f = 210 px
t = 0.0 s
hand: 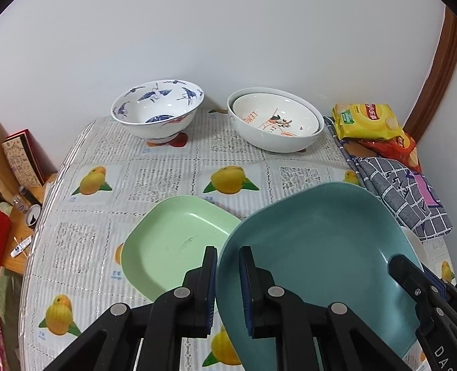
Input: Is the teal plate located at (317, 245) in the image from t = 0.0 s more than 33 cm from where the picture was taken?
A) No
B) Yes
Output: A)
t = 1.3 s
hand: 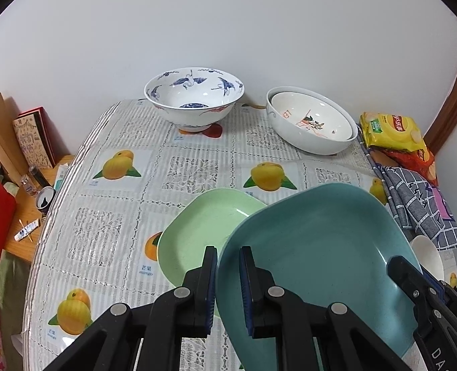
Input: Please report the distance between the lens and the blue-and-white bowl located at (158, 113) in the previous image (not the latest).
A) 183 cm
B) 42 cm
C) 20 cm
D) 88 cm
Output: B)
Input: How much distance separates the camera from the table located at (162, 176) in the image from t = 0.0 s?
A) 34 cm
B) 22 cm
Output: A)
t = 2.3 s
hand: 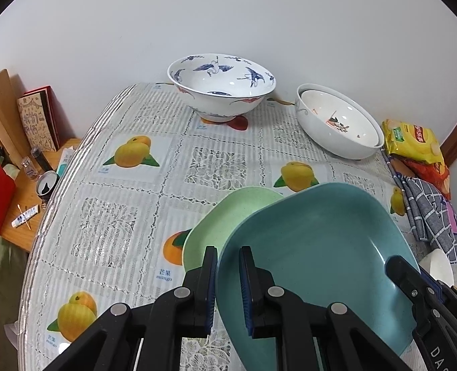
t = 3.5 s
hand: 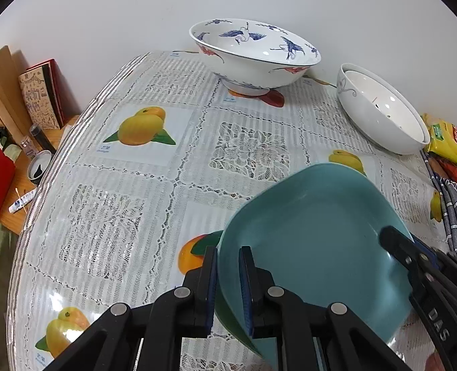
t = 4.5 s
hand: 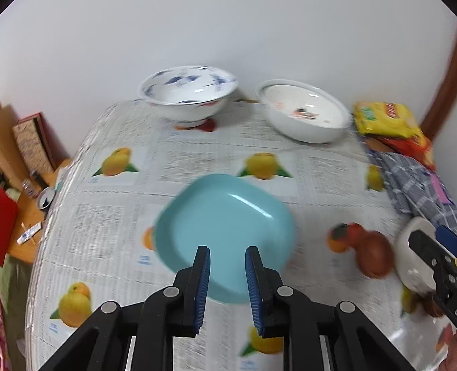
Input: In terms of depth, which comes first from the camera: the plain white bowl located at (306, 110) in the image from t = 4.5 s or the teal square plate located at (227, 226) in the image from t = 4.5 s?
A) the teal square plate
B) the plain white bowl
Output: A)
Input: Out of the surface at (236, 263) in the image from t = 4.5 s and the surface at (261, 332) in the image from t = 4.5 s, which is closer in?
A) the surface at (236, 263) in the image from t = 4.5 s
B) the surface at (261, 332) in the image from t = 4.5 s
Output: B)
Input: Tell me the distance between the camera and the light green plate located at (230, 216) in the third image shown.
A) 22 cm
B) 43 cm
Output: A)
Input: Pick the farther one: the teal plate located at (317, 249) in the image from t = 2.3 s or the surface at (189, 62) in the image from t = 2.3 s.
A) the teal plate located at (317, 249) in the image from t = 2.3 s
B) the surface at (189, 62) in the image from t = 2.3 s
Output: B)
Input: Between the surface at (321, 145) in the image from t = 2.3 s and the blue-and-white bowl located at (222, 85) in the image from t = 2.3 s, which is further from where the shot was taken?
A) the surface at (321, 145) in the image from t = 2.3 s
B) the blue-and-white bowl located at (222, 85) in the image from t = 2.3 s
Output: B)
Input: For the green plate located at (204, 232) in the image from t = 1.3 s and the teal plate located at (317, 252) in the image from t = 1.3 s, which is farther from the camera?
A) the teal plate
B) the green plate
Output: B)
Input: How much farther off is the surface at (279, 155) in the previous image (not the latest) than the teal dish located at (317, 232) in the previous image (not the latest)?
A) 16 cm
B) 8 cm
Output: B)
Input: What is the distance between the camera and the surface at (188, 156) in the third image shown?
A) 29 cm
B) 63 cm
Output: A)
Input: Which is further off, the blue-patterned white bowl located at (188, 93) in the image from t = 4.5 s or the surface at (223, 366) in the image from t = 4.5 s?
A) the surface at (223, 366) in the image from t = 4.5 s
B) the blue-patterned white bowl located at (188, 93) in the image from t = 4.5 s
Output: B)
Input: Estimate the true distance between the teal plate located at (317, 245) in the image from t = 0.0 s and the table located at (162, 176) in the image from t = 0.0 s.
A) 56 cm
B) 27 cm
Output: B)
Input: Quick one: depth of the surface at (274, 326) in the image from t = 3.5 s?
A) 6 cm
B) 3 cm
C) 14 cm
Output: A)
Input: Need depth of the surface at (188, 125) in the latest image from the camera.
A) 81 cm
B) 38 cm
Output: B)
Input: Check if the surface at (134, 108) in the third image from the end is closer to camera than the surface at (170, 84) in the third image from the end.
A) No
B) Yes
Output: B)
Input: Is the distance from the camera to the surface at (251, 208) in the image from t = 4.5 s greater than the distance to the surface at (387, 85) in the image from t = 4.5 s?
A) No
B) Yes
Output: A)
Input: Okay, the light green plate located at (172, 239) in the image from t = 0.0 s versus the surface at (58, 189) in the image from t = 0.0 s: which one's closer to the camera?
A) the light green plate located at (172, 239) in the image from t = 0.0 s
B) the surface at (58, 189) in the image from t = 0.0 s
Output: A)
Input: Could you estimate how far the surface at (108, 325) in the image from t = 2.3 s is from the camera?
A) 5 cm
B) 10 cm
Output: A)
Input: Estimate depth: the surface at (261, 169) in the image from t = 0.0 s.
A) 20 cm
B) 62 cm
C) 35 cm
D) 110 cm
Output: C)
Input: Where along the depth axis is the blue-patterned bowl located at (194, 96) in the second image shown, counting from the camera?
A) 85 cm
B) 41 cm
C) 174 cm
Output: B)
